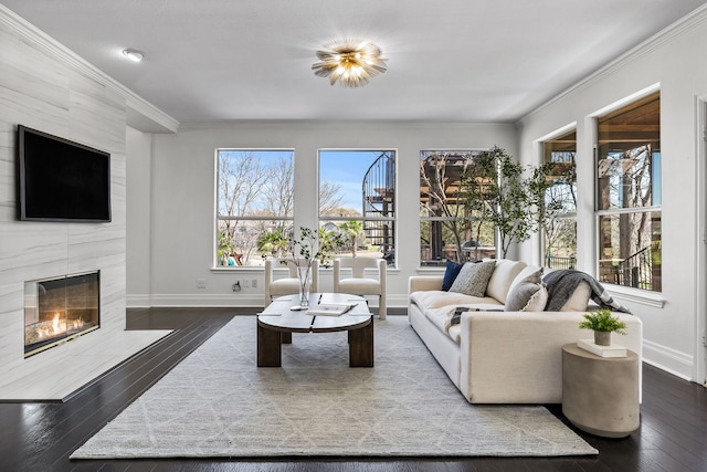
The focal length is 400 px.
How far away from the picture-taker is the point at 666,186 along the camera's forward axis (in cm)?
325

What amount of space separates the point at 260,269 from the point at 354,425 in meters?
3.99

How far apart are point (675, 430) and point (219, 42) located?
4115 mm

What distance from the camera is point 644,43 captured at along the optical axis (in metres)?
3.37

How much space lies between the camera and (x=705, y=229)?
292 cm

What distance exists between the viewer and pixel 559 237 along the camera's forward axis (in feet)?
16.4

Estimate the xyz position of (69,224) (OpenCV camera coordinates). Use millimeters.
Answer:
(-2552, -99, 3623)

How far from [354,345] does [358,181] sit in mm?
3314

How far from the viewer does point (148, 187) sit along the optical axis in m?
5.89

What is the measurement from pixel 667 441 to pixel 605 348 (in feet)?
1.80

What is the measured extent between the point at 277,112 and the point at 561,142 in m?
3.61

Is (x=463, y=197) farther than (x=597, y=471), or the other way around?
(x=463, y=197)

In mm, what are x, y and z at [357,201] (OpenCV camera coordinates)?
(58, -514, 6059)

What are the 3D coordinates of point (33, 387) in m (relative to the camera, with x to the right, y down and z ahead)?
(-2.27, 1.08, 2.87)

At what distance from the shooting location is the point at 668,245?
3207 mm

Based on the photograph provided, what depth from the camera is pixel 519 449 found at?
6.58 ft

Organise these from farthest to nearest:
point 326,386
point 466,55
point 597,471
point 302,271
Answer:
point 302,271
point 466,55
point 326,386
point 597,471

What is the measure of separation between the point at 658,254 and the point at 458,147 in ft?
10.3

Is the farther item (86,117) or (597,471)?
(86,117)

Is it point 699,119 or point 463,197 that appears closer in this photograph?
point 699,119

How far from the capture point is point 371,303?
5.94m

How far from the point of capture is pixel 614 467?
187 centimetres

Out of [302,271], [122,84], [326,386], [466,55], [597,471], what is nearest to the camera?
[597,471]
